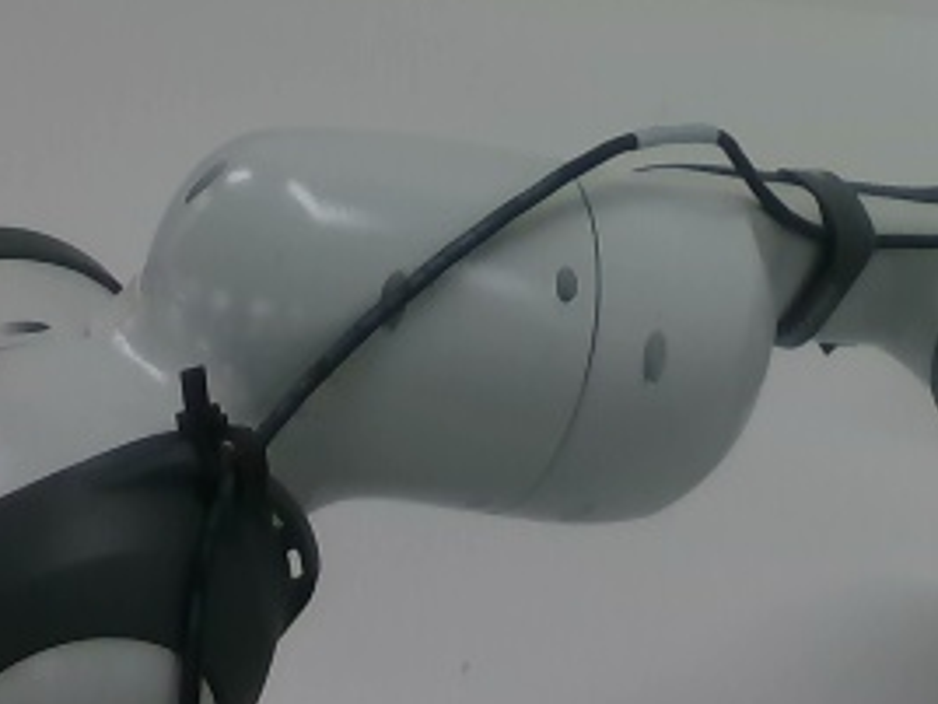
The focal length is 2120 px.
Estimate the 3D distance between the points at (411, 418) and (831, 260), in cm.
22.9
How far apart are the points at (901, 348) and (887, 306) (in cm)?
2.7
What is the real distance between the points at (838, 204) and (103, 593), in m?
0.34
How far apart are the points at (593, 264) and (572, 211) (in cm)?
1.7
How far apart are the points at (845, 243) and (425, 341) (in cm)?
23.3
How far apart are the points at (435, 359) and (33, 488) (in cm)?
11.1
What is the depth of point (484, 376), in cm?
58.2
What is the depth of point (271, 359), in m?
0.56
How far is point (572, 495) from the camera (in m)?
0.61
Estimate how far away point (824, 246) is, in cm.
75.9
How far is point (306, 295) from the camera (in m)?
0.56
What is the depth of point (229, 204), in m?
0.57
